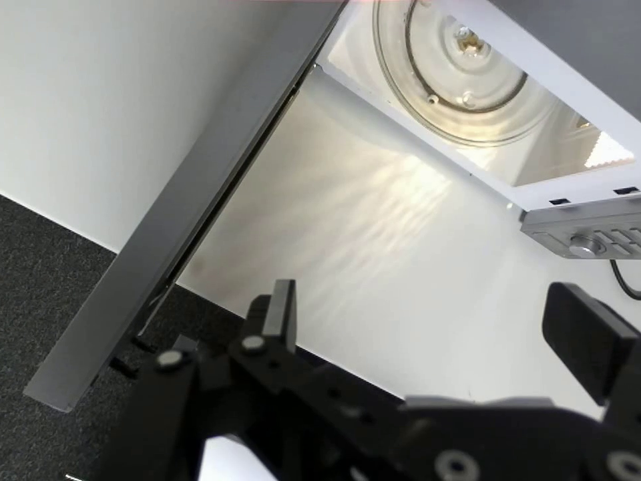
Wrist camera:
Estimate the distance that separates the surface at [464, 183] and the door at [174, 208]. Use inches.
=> 17.0 in
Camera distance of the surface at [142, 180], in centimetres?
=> 50.8 cm
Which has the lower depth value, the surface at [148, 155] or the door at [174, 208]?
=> the door at [174, 208]
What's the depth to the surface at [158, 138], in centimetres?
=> 51.3 cm
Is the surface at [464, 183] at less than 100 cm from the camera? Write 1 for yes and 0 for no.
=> 1
